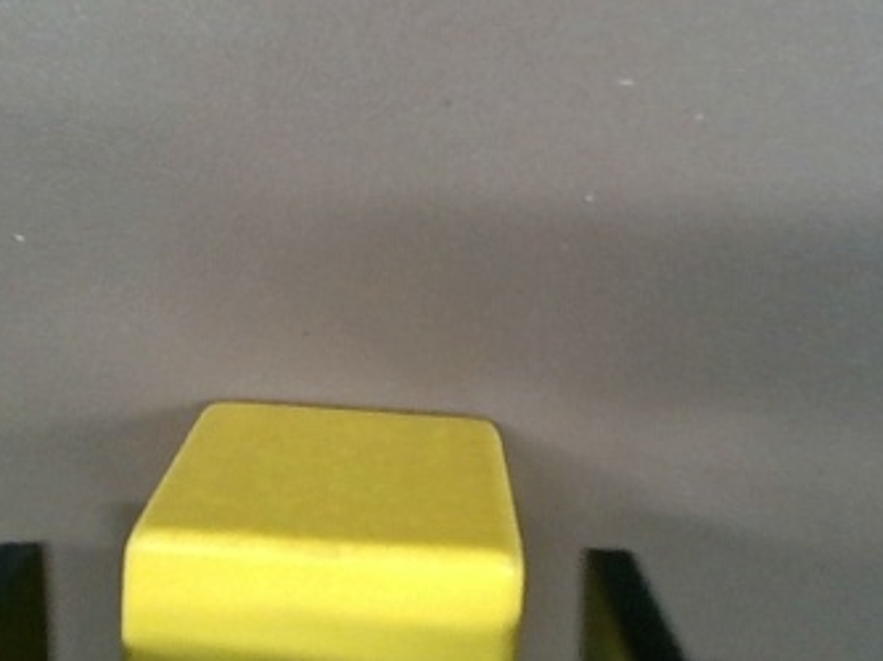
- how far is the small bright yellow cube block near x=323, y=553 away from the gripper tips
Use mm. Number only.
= 41
